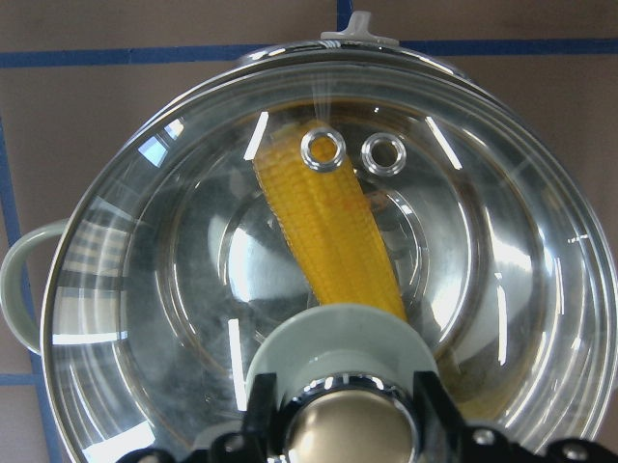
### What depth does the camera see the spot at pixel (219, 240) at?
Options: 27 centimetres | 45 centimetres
27 centimetres

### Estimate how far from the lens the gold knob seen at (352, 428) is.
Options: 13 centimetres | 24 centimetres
13 centimetres

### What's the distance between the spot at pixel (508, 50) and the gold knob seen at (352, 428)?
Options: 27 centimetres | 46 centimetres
27 centimetres

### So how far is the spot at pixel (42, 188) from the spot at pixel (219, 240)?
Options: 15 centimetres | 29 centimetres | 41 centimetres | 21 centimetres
15 centimetres

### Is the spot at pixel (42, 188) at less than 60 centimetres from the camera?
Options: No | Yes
Yes

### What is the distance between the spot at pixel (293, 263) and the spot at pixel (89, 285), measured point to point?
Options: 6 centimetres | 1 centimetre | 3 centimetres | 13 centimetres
13 centimetres

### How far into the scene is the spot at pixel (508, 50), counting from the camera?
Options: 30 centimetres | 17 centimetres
30 centimetres

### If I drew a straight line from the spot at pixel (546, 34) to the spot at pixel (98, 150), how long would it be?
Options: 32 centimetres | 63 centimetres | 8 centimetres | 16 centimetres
32 centimetres

